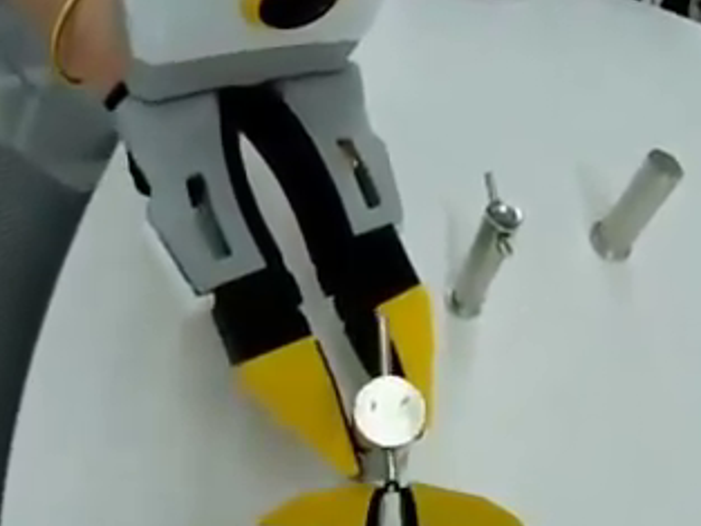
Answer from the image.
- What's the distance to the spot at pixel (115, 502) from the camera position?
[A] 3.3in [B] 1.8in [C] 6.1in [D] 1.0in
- C
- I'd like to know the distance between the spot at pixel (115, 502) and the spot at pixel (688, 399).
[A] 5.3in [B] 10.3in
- B
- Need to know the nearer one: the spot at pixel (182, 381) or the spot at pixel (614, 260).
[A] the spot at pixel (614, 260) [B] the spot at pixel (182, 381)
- B
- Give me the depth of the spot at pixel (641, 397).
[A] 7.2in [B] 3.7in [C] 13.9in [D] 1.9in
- A
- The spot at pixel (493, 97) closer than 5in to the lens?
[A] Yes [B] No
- B
